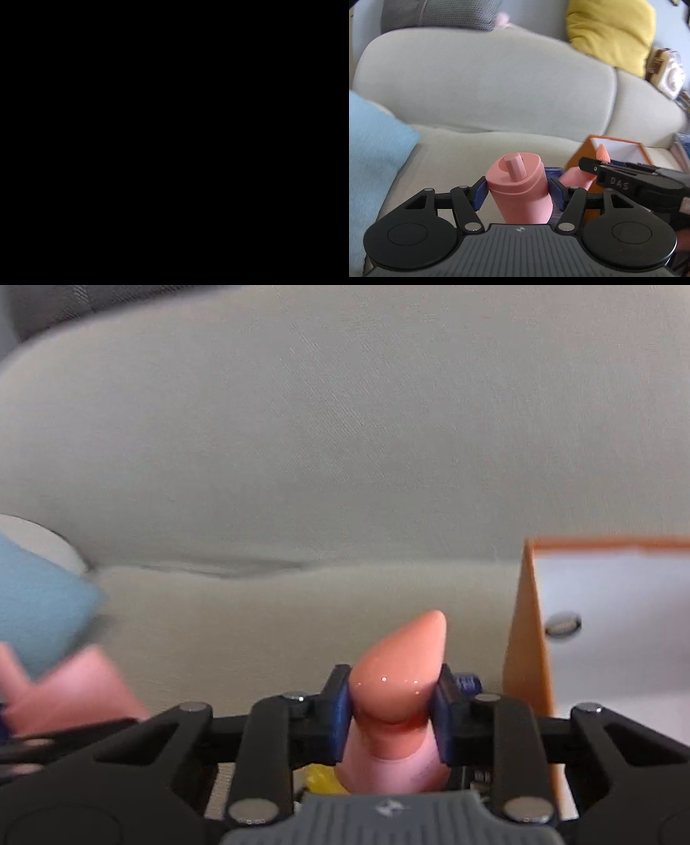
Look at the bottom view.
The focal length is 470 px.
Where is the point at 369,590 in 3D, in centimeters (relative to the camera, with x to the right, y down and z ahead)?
(2.0, 2.1, 38.4)

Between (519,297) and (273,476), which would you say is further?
(273,476)

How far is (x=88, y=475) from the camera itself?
47.6cm

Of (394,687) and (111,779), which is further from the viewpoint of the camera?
(394,687)

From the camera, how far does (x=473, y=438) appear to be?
0.377m

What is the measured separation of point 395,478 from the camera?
40.3 cm

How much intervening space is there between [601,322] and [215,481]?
385 millimetres

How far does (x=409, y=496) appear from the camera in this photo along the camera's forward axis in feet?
1.333

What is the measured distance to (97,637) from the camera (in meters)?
0.397

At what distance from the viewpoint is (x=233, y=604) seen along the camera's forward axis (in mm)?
400

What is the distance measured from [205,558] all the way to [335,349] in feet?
0.801

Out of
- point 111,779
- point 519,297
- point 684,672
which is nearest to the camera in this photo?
point 111,779

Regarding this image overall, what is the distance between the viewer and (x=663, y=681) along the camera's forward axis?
0.247 metres

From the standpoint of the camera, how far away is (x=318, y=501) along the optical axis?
16.75 inches

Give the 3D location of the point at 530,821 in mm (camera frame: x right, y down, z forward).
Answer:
(23, 34, 51)

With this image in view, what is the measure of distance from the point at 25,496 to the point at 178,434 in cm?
27.5

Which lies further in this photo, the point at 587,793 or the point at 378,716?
the point at 378,716

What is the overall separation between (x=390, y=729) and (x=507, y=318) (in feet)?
1.166

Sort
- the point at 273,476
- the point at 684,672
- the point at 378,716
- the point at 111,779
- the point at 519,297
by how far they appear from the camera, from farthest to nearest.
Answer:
the point at 273,476
the point at 519,297
the point at 684,672
the point at 378,716
the point at 111,779

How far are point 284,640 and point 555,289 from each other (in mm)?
372

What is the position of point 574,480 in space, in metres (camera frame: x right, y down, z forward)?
(0.198, -0.075, 0.369)

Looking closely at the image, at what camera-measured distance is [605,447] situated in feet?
1.155

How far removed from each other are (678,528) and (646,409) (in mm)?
121
